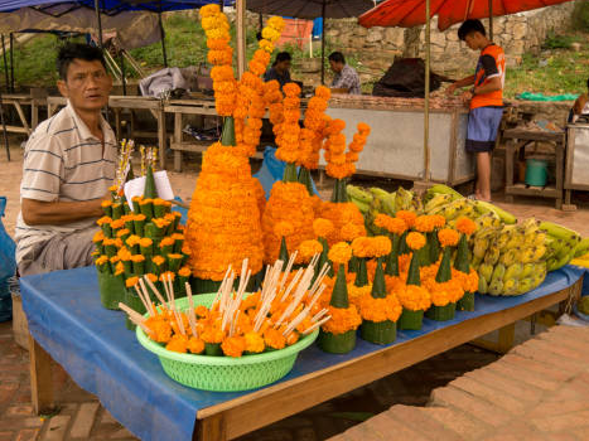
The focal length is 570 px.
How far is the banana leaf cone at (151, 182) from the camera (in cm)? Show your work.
Endpoints: (151, 165), (150, 199)
Actual span ≈ 11.4 cm
Span in pixels = √((151 − 150)² + (199 − 165)²) = 34 px
Depth = focal length × actual span ÷ span in pixels = 570 × 11.4 ÷ 34 = 191.1 cm
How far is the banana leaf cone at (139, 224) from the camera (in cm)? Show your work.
Endpoints: (140, 213), (137, 235)
Actual span ≈ 6.9 cm
Span in pixels = √((140 − 137)² + (235 − 213)²) = 22 px
Depth = focal length × actual span ÷ span in pixels = 570 × 6.9 ÷ 22 = 178.8 cm
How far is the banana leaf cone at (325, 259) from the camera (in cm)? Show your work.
Endpoints: (318, 238), (316, 274)
Actual span ≈ 11.8 cm
Span in pixels = √((318 − 316)² + (274 − 238)²) = 36 px
Depth = focal length × actual span ÷ span in pixels = 570 × 11.8 ÷ 36 = 186.8 cm
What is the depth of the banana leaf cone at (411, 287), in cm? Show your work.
Endpoints: (415, 244), (413, 330)
Actual span ≈ 28.2 cm
Span in pixels = √((415 − 413)² + (330 − 244)²) = 86 px
Depth = focal length × actual span ÷ span in pixels = 570 × 28.2 ÷ 86 = 186.9 cm
